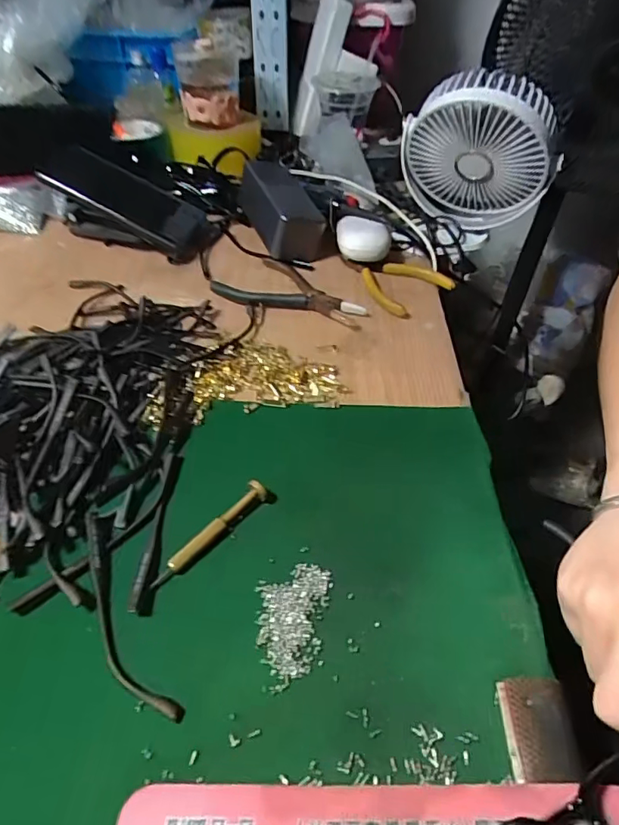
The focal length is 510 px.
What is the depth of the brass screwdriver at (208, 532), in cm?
31.6
